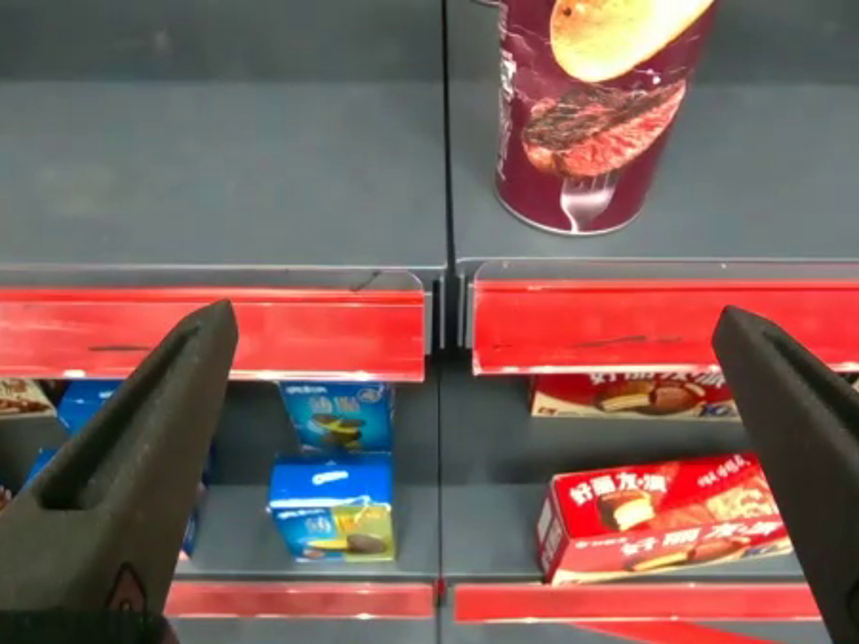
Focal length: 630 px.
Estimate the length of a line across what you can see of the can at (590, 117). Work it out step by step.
Actual size ≈ 6.1 cm
Opposite edges: (500, 116), (673, 118)
Apparent size = √((673 − 500)² + (118 − 116)²) = 173 px
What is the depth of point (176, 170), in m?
0.284
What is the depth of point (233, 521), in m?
0.582
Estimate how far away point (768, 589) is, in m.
0.541
